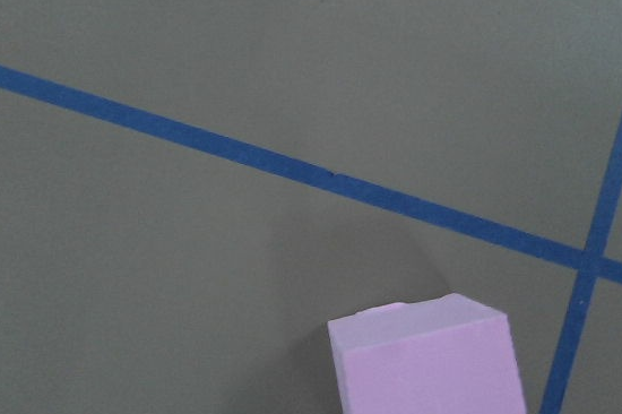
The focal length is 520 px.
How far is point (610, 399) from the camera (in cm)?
24.3
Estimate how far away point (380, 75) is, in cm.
24.6
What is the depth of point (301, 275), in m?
0.239
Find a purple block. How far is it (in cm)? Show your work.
Position in the image: (428, 378)
Opposite edges: (341, 397), (516, 366)
Apparent size = sqrt((516 - 341)^2 + (397 - 366)^2) = 178 px
Real size: about 6.1 cm
Depth = focal length * real size / apparent size = 520 * 6.1 / 178 = 17.8 cm
